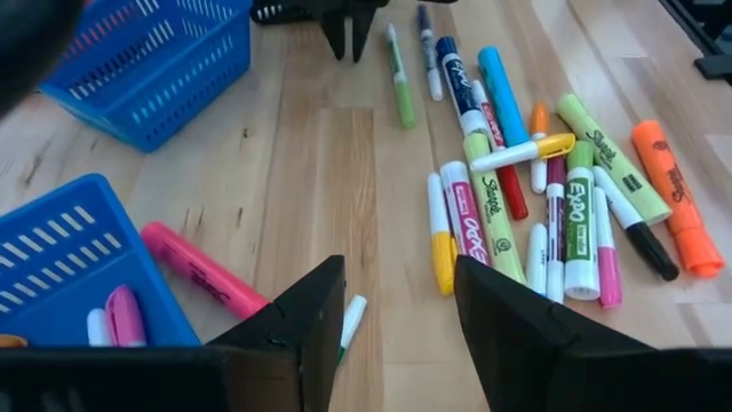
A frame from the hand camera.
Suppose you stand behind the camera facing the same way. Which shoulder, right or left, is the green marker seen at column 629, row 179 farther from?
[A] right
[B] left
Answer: B
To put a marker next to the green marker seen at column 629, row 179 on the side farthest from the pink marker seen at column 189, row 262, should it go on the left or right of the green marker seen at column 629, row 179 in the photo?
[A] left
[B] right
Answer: B
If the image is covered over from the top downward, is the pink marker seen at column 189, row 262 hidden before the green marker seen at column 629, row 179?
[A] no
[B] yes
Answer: A
